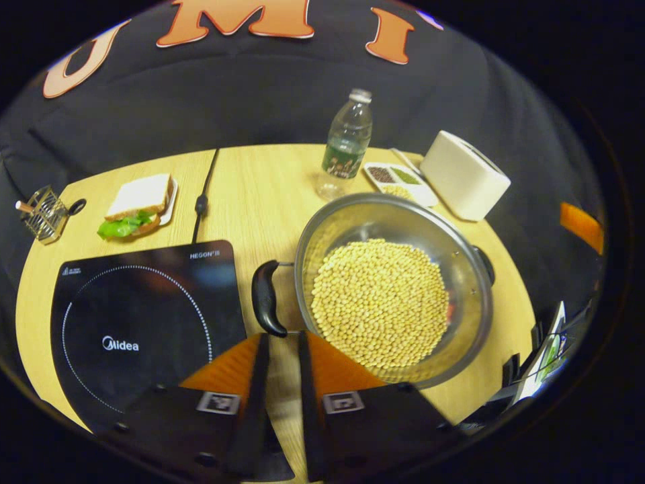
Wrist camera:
The camera sees the induction cooktop at x=146, y=315 at a depth of 13.8 centimetres.
From the camera, pixel x=318, y=142 is more distant than the wooden table at x=261, y=181 by 18.7 centimetres.
The distance from the camera to pixel x=181, y=120 comes out to 34.4 centimetres.
From the viewpoint of this photo, pixel x=280, y=163 is 42.0 centimetres away.
